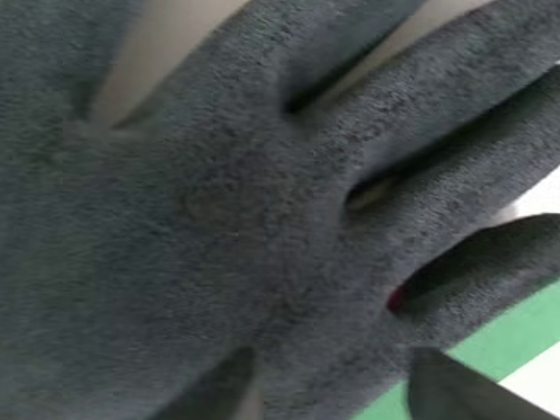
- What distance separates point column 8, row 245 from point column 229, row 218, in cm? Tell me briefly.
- About 4.3 cm.
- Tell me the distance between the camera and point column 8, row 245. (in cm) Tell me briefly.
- Depth: 11.8 cm.
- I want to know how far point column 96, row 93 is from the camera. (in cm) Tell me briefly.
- Somewhere near 12.5 cm.
